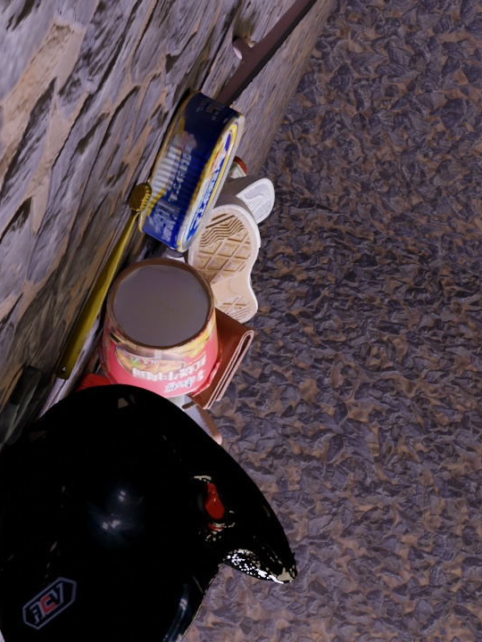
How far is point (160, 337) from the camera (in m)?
0.812
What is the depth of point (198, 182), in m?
0.735
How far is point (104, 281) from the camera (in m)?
0.706
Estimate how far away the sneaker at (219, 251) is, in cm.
97.5
